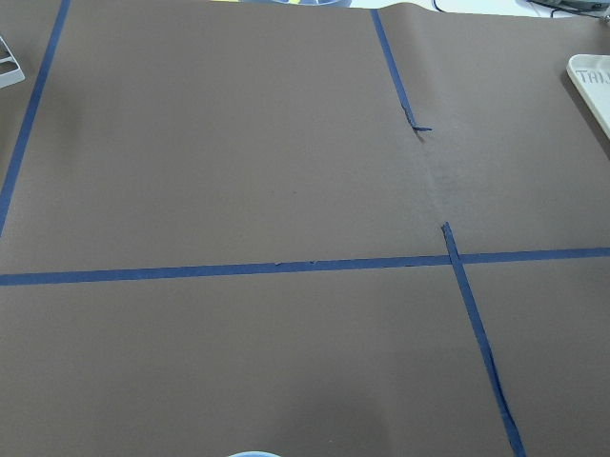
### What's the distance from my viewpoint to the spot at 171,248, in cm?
38.6 centimetres

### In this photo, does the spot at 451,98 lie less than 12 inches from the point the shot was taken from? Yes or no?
no

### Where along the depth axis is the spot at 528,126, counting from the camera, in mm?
525 millimetres

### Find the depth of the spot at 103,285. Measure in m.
0.361 metres

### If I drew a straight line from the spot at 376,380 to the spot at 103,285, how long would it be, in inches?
9.1 inches

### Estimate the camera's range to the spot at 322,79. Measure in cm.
52.5 centimetres

